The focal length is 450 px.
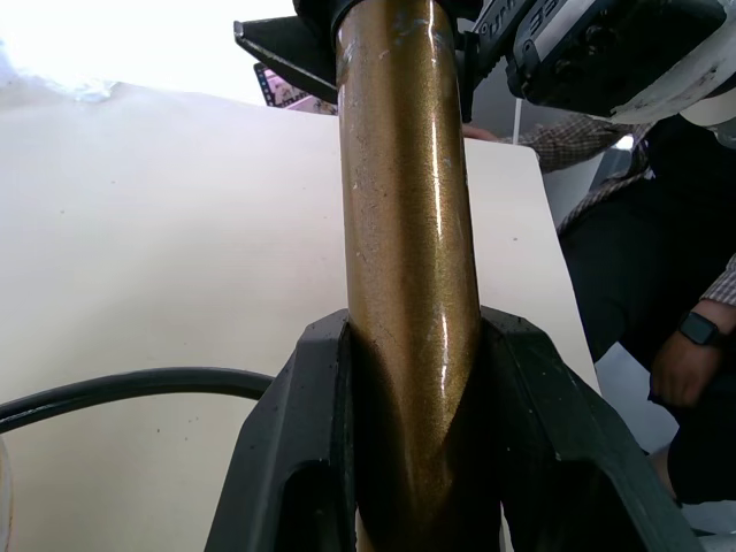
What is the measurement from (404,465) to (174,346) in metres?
0.20

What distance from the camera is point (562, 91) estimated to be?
0.13m

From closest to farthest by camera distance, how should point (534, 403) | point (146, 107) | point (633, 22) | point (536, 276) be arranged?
1. point (534, 403)
2. point (633, 22)
3. point (536, 276)
4. point (146, 107)

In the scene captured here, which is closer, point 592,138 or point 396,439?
point 396,439

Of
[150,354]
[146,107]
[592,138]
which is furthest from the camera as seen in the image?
[592,138]

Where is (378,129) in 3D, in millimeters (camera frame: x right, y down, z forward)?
(2, -28, 87)

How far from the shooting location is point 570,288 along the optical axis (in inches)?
13.14

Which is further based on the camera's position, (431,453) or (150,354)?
(150,354)

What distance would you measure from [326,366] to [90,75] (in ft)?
2.07

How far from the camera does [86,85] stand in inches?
20.71

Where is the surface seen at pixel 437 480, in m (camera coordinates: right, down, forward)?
(0.011, 0.032, 0.069)

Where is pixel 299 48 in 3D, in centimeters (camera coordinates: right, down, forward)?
(-1.9, -6.3, 12.5)

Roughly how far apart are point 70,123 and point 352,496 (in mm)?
542

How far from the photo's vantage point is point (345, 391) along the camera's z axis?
0.07 m

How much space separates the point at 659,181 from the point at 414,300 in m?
0.98

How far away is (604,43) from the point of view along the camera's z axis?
11.2 cm

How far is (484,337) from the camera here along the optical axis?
8.2 cm

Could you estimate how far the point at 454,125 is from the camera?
3.63 inches

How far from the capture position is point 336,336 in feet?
0.26

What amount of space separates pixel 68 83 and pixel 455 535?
2.060 feet

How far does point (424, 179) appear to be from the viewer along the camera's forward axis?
0.274 ft

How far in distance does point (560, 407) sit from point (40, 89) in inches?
25.11
